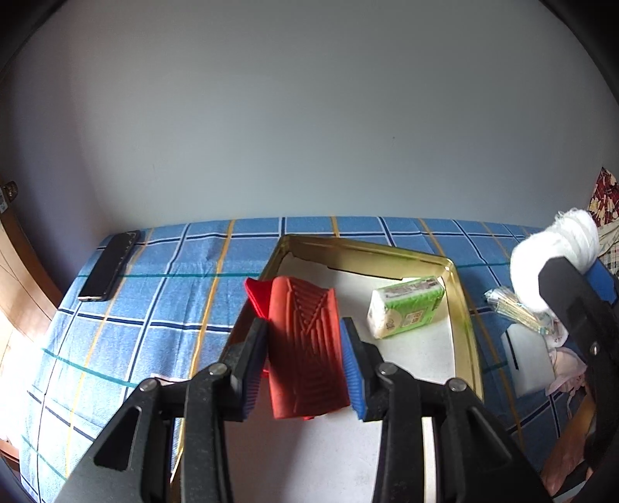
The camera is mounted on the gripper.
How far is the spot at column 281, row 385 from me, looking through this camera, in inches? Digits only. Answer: 3.8
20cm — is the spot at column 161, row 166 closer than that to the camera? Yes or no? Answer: No
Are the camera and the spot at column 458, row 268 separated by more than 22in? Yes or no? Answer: No
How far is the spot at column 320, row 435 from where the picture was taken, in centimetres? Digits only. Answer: 14.5
